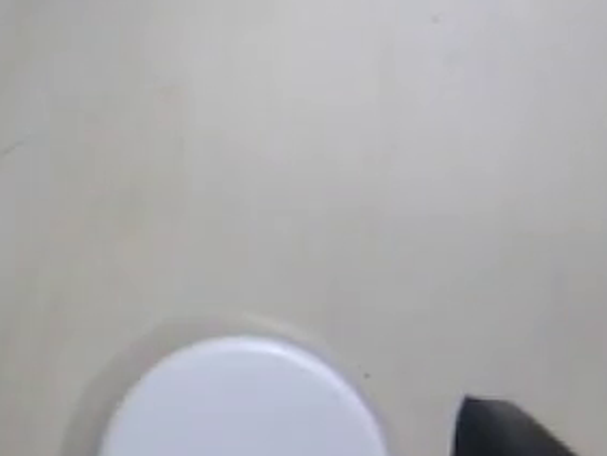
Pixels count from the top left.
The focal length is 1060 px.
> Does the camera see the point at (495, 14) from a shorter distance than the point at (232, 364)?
no
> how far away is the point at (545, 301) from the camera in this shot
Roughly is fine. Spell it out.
three hundred fifteen millimetres
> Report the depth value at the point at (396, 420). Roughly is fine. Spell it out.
three hundred one millimetres
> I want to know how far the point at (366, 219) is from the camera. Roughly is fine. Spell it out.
three hundred seventeen millimetres
